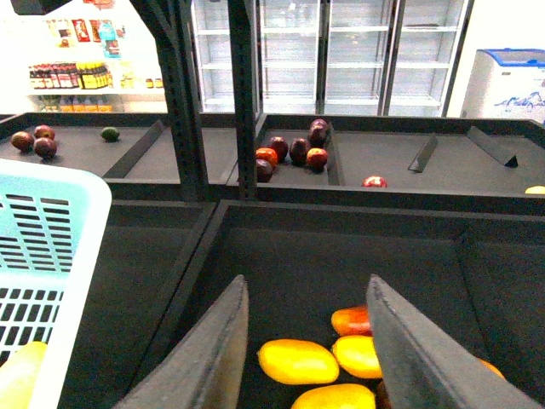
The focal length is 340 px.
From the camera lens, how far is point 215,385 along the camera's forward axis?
7.0cm

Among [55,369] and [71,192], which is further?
[71,192]

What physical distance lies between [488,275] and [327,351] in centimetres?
36.7

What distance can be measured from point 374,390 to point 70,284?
0.434m

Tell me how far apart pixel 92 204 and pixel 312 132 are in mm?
1123

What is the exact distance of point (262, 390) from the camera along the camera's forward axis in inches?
19.58

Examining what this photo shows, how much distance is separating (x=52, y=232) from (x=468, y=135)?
1.504 metres

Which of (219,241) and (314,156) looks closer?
(219,241)

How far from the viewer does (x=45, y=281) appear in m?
0.422

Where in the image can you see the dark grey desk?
(358, 248)

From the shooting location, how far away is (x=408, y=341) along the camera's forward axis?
7.3cm

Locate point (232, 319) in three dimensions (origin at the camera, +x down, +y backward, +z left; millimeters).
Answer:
(26, -80, 9)

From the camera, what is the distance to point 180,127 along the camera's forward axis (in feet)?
2.656

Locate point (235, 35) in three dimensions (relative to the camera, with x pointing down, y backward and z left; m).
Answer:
(-0.359, -0.700, 0.077)

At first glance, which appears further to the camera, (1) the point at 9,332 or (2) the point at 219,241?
(2) the point at 219,241

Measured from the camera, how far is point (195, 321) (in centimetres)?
7.2

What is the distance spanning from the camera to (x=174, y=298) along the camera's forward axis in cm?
59.0

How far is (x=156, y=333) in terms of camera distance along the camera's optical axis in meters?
0.523
